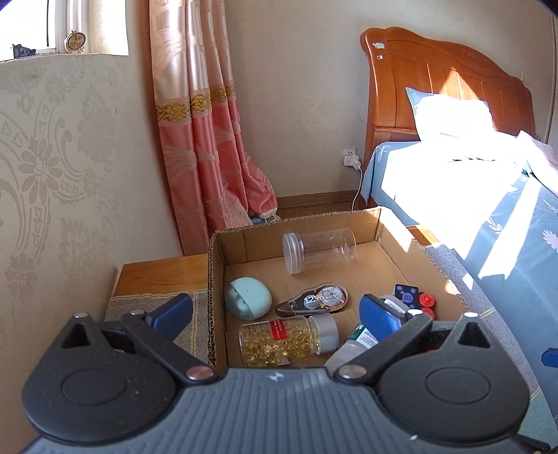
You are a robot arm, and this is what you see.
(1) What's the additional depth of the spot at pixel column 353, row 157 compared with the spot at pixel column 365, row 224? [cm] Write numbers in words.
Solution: One hundred three centimetres.
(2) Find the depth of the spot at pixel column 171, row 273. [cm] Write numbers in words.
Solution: Thirty-eight centimetres.
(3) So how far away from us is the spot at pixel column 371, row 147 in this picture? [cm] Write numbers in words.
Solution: One hundred twenty-two centimetres.
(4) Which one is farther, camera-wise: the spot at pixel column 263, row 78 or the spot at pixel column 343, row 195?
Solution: The spot at pixel column 343, row 195.
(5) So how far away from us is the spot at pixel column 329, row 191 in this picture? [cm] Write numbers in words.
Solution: One hundred fifty-five centimetres.
